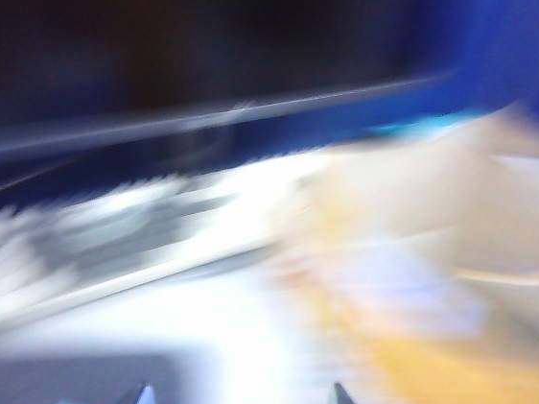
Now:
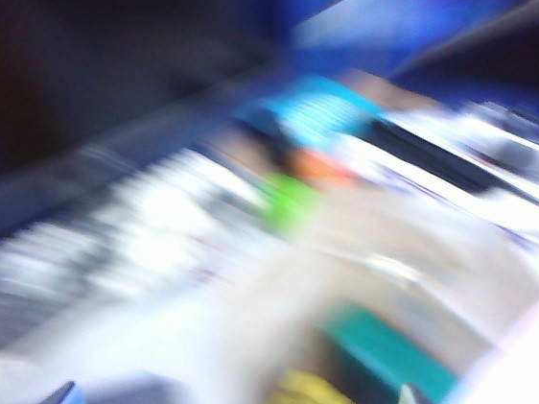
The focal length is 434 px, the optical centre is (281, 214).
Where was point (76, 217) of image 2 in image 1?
[143, 182]
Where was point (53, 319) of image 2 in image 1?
[97, 272]
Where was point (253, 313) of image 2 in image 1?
[302, 312]
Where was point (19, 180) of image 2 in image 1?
[94, 119]
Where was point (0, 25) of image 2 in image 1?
out of view
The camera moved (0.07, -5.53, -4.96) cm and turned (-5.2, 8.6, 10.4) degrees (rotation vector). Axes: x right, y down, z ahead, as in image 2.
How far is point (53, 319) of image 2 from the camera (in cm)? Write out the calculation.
In image 1: (97, 272)
Lens distortion: small
With the camera's turn undone = (97, 272) rotated by (5.2, -8.6, -10.4) degrees = (29, 276)
Disparity in y = 276 - 319 = -43 px
Pixels from centre = 276 - 214 = 62 px
Depth = (focal length · move down - pixels from centre · move ahead) / disparity = (434 · (-5.53) - 62 · (-4.96)) / (-43) = (-2400.02 - (-307.52)) / (-43) = -2092.5 / (-43) = 48.7 cm
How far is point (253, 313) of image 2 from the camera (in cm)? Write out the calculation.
In image 1: (302, 312)
Lens distortion: small
With the camera's turn undone = (302, 312) rotated by (5.2, -8.6, -10.4) degrees = (251, 272)
Disparity in y = 272 - 313 = -41 px
Pixels from centre = 272 - 214 = 58 px
Depth = (focal length · move down - pixels from centre · move ahead) / disparity = (434 · (-5.53) - 58 · (-4.96)) / (-41) = (-2400.02 - (-287.68)) / (-41) = -2112.34 / (-41) = 51.5 cm
